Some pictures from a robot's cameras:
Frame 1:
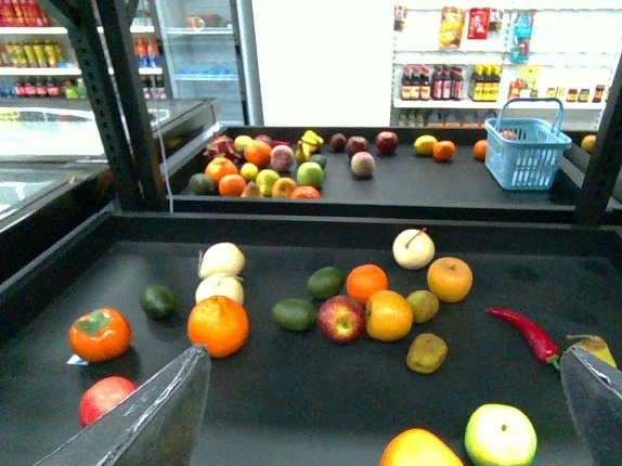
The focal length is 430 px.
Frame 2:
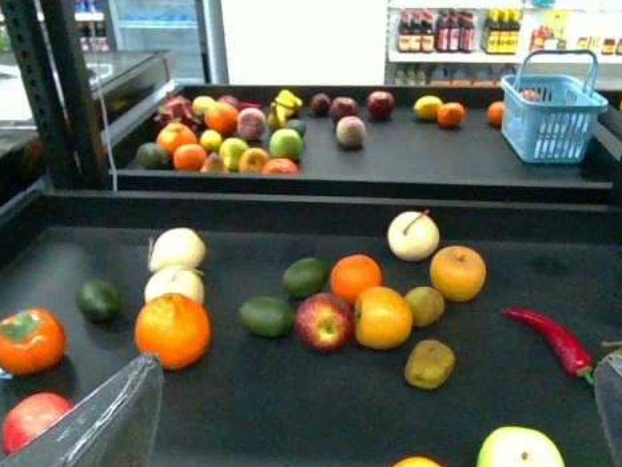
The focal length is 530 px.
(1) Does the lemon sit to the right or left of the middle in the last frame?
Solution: right
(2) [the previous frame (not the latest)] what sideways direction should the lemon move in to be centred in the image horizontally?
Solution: left
